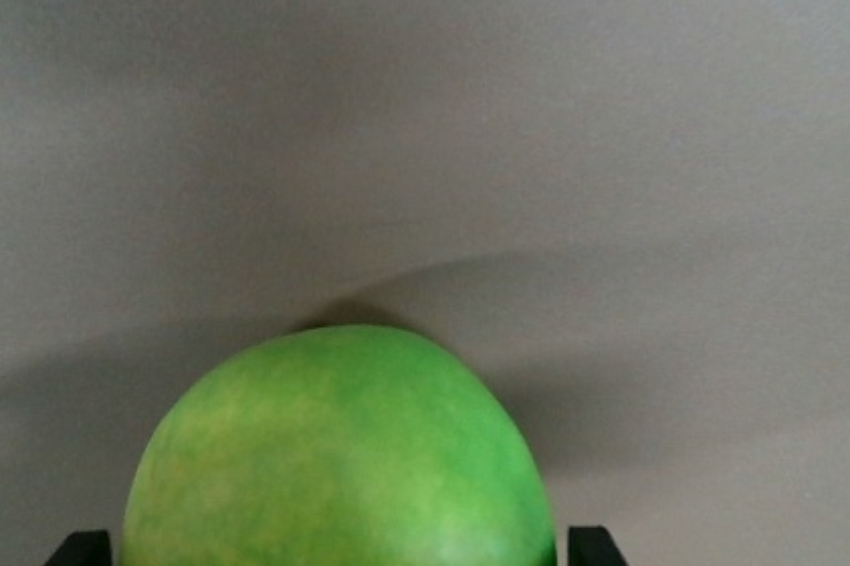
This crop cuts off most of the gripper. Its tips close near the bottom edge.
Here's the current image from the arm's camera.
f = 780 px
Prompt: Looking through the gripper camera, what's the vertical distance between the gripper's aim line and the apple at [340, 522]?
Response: 22 mm up

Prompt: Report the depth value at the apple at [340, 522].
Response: 124 mm

